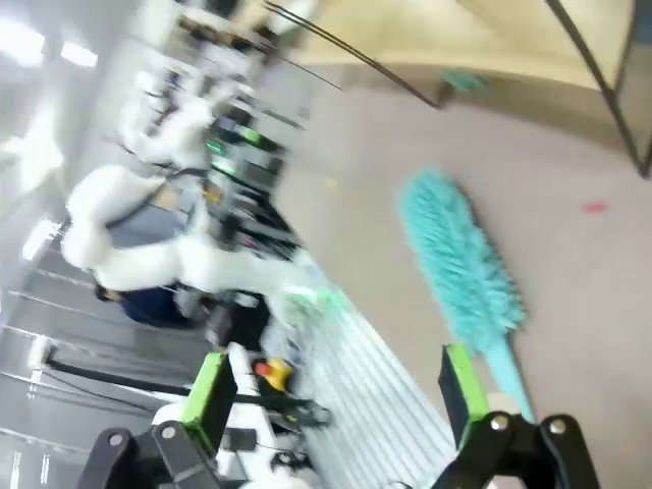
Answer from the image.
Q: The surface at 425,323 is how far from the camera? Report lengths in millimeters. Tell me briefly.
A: The surface at 425,323 appears at a camera distance of 548 mm.
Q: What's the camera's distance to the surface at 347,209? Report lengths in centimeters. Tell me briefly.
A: Relative to the camera, the surface at 347,209 sits at a depth of 81.0 cm.
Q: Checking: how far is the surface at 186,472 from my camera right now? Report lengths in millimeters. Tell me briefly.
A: The depth of the surface at 186,472 is 77 mm.
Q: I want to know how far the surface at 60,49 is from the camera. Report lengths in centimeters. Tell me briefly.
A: The camera sees the surface at 60,49 at a depth of 271.3 cm.
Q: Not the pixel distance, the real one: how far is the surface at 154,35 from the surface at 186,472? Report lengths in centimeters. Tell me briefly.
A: From the surface at 154,35 to the surface at 186,472 it is 655.2 cm.
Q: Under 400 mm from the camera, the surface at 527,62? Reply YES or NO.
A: YES
